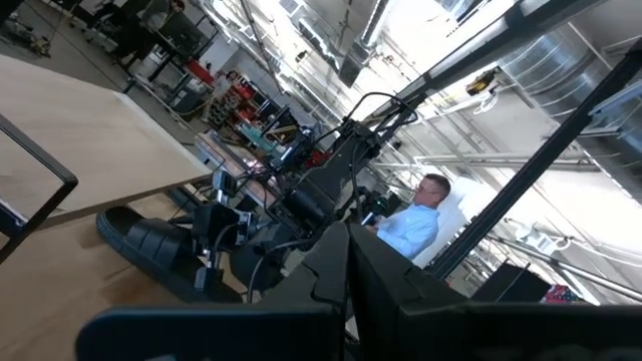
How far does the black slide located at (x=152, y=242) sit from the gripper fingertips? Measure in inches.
17.4 inches.
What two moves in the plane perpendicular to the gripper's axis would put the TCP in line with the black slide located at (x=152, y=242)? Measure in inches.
Left by 10.1 inches / down by 7.2 inches.
